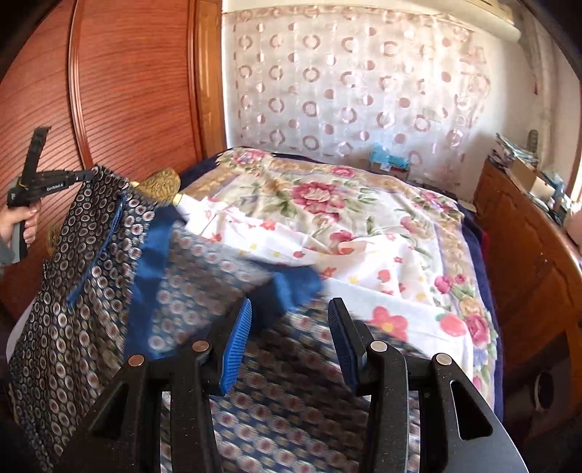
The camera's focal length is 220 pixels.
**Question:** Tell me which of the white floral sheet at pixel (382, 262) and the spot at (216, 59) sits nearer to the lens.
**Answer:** The white floral sheet at pixel (382, 262)

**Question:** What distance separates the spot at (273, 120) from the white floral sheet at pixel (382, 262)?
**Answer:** ~1725 mm

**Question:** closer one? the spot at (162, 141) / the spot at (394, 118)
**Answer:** The spot at (162, 141)

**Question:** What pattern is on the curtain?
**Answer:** It has rows of ring-like circles on a pale background.

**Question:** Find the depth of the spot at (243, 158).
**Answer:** ~1173 mm

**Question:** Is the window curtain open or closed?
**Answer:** The curtain is closed across the window.

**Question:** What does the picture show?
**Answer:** A bedroom with a floral-covered bed, a dark patterned cloth with blue trim held up in front of it, a curtained window, and black gripper fingers in the foreground.

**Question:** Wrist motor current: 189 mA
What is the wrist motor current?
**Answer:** 189 mA

